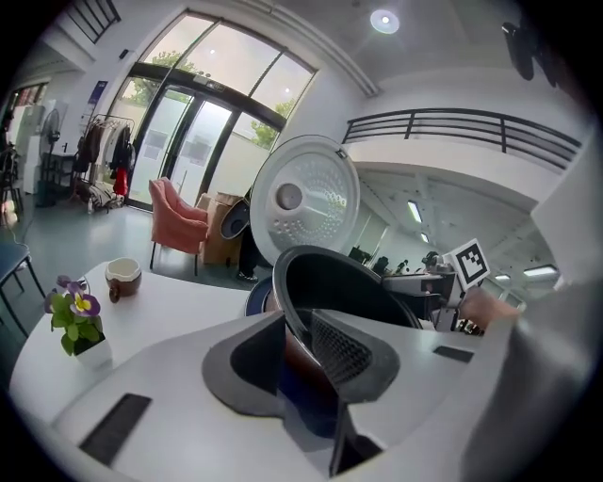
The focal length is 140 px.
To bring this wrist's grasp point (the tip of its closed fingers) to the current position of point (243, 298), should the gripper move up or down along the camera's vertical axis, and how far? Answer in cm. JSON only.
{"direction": "down", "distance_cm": 15.1}

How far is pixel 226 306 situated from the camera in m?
0.393

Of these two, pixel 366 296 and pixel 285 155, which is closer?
pixel 285 155

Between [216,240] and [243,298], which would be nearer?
[243,298]

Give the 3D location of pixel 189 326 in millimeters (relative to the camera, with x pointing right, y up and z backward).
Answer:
(-260, -209, -268)

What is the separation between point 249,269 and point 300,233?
5.305 feet

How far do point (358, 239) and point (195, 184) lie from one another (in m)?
4.987

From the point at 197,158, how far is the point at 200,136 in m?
0.430

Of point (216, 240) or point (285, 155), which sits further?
point (216, 240)

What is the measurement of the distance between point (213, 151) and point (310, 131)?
6.575 feet

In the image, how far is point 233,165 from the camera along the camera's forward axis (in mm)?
2472

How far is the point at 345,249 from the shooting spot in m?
4.743

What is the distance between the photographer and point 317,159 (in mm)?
237

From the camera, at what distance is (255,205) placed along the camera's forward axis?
0.648 ft

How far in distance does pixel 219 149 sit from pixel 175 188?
1104mm

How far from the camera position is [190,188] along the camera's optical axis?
7.364 ft

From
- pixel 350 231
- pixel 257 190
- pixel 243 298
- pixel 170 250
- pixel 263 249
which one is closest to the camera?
pixel 257 190

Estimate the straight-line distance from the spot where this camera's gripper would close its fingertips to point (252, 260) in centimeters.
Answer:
169.5

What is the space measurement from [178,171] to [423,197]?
4818 mm

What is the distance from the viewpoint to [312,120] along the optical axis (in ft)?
8.213

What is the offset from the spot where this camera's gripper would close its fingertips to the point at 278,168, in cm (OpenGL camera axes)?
(-3.5, 16.2, -9.0)

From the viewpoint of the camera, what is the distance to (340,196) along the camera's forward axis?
1.007ft

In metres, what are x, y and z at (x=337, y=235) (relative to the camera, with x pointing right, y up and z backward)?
(0.102, 0.012, -0.344)

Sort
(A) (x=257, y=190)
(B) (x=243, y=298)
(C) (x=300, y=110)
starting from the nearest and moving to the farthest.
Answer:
(A) (x=257, y=190), (B) (x=243, y=298), (C) (x=300, y=110)

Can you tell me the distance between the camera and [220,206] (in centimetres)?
150.4

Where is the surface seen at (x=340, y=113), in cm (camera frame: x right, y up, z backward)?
(105.0, 305.2, -264.7)

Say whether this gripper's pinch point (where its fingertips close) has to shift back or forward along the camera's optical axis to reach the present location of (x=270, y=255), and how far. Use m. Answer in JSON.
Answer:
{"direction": "forward", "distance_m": 0.129}
